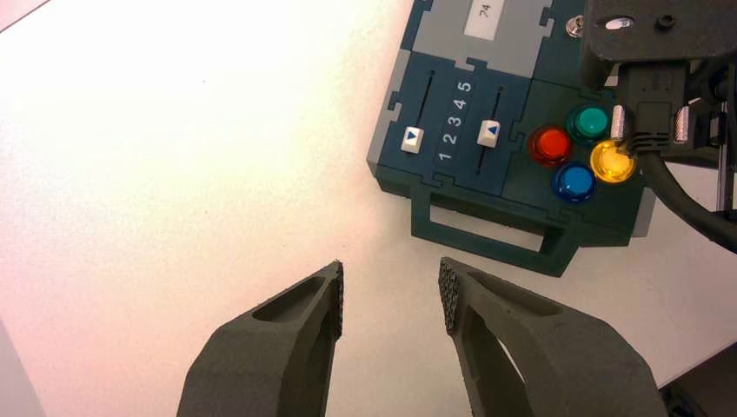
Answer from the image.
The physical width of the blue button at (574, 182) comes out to three centimetres.
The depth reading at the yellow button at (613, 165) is twenty-seven centimetres.
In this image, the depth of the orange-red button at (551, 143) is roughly twenty-eight centimetres.
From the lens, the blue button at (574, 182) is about twenty-seven centimetres away.
